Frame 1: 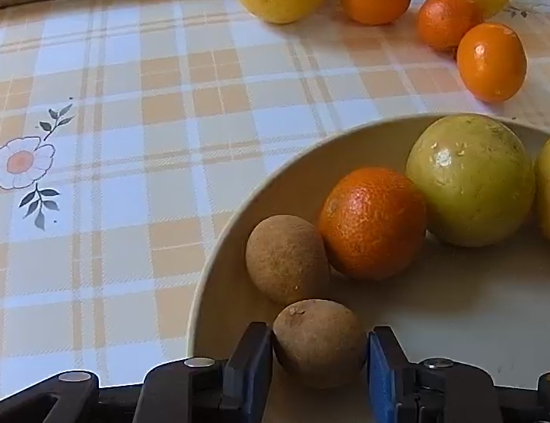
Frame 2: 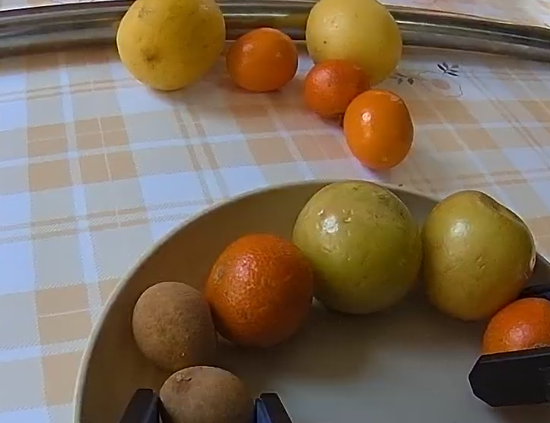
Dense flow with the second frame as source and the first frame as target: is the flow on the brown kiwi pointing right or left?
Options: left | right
right
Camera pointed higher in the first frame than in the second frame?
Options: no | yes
no
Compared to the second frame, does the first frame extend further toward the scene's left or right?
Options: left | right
left
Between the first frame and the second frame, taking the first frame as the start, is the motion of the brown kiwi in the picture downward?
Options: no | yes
yes
